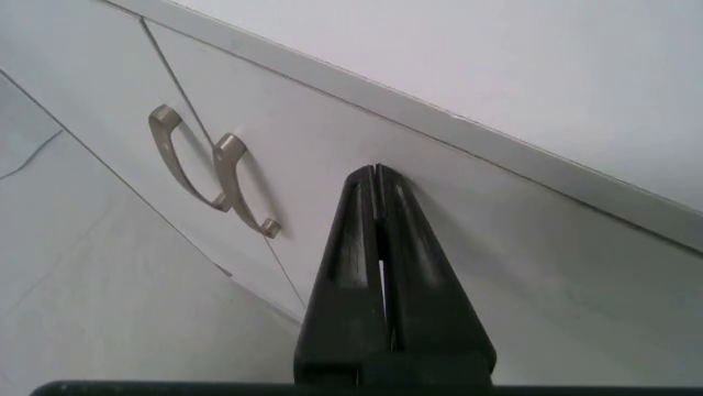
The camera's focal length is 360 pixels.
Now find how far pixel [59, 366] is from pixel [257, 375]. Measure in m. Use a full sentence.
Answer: Pixel [257, 375] and pixel [59, 366] are 0.490 m apart.
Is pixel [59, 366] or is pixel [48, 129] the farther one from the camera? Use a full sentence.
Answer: Out of pixel [59, 366] and pixel [48, 129], the one further from the camera is pixel [48, 129].
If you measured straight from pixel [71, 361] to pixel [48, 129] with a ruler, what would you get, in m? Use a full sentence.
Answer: A string stretched from pixel [71, 361] to pixel [48, 129] would measure 0.736 m.
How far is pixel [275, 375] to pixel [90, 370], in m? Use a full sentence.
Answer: Going straight from pixel [275, 375] to pixel [90, 370] covers 0.455 m.
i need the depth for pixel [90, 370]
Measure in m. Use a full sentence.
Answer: The camera's distance to pixel [90, 370] comes out to 0.860 m.
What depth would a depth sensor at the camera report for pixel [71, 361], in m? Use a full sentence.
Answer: The camera is separated from pixel [71, 361] by 0.868 m.
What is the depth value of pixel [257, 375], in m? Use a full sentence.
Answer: The picture puts pixel [257, 375] at a depth of 0.822 m.
